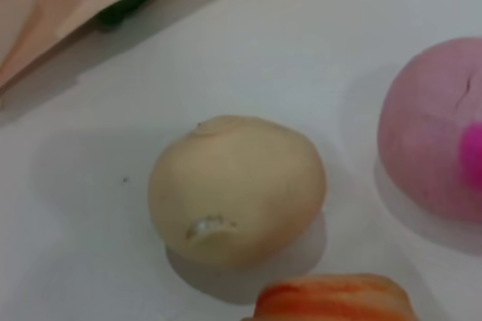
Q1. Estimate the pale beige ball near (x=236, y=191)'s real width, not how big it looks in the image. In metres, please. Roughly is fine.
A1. ~0.06 m

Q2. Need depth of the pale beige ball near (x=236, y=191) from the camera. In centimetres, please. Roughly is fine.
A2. ~18 cm

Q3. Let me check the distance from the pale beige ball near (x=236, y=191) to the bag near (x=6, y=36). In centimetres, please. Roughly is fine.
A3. ~14 cm

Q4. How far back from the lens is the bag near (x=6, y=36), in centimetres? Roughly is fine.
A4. ~25 cm

